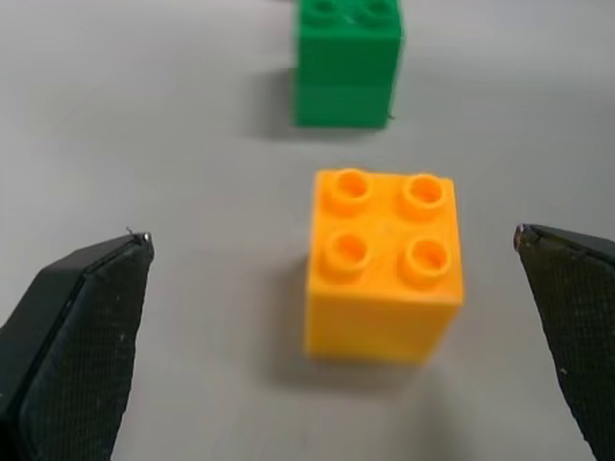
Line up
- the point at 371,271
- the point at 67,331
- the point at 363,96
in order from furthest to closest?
the point at 363,96
the point at 371,271
the point at 67,331

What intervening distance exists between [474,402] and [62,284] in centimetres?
9.2

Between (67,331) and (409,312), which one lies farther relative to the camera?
(409,312)

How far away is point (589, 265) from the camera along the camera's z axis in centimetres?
8.0

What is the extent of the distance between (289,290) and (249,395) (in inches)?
1.11

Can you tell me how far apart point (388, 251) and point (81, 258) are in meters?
0.059

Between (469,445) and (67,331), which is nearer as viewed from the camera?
(67,331)

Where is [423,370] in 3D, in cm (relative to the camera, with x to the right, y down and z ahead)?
(2.7, 3.3, 12.6)

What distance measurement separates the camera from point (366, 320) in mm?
113

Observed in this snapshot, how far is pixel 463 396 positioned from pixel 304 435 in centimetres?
3.7

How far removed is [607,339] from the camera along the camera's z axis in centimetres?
7.7

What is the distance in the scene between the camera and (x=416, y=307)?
10.7 centimetres

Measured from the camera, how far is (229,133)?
0.563 ft

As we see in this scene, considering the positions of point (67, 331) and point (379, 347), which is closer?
point (67, 331)

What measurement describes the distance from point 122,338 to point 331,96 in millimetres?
107

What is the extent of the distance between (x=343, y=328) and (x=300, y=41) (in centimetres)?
8.5

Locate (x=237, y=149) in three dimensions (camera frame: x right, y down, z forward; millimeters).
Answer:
(-22, -26, 168)

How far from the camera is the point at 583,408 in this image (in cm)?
8.3

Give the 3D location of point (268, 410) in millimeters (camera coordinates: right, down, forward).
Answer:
(-9, 40, 118)

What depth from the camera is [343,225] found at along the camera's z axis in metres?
0.113

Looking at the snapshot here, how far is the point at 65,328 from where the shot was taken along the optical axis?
6.5 cm

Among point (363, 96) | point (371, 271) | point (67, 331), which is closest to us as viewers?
point (67, 331)

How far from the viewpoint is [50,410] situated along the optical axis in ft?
0.200
